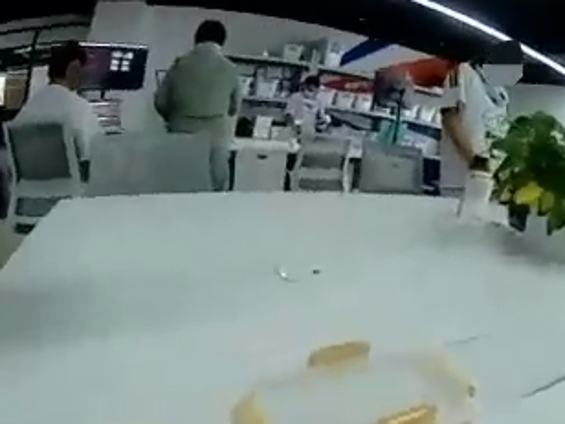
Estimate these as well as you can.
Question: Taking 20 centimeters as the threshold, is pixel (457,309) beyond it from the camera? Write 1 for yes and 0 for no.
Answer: 1

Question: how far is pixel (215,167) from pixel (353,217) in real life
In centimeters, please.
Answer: 170.8

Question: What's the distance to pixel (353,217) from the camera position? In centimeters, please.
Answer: 93.1

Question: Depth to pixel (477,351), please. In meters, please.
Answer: 0.360

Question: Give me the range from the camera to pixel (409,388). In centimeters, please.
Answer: 30.4

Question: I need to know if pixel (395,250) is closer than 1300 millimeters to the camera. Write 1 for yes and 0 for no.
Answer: 1

